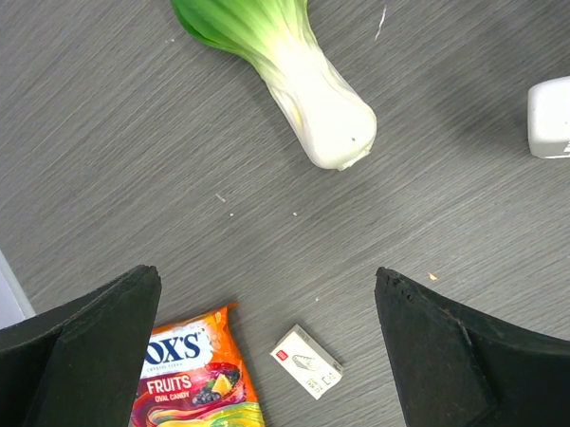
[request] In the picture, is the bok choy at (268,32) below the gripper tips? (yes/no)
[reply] No.
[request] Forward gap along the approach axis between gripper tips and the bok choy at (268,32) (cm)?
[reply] About 17.5 cm along the axis.
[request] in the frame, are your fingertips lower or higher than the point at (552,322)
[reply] In the frame, the fingertips appear higher than the point at (552,322).
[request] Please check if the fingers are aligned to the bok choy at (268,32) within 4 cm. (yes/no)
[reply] yes
